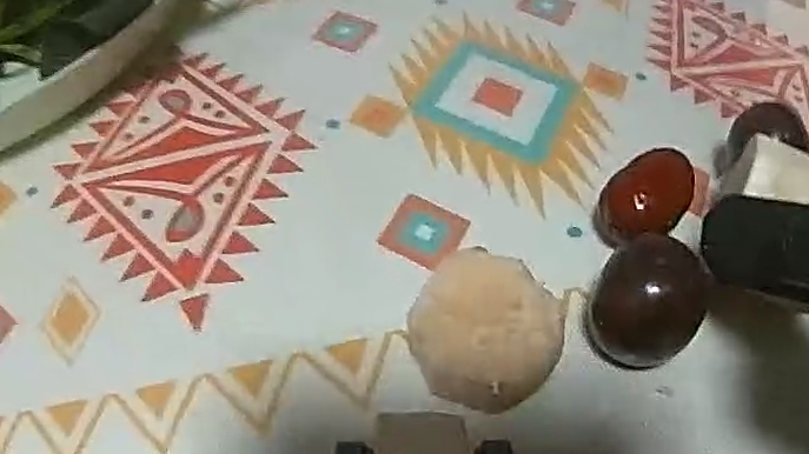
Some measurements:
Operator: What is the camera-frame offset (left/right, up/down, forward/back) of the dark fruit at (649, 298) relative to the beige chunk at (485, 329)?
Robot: Right 1.3 inches, up 0.2 inches and forward 0.1 inches
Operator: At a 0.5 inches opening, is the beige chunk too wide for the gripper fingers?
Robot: Yes
